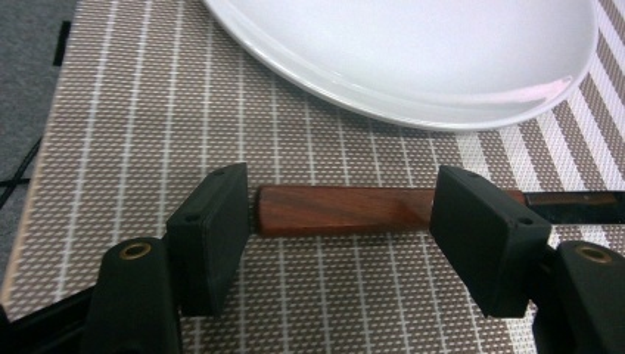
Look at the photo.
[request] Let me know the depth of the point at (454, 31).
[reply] Depth: 15.8 centimeters.
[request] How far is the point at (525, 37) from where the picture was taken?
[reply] It's roughly 16.0 centimeters from the lens.
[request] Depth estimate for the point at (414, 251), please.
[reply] 11.3 centimeters.
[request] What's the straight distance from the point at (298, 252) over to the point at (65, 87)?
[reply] My estimate is 10.1 centimeters.
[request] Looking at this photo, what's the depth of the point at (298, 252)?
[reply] The camera is 10.6 centimeters from the point at (298, 252).
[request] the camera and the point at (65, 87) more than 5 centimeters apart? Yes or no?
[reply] Yes
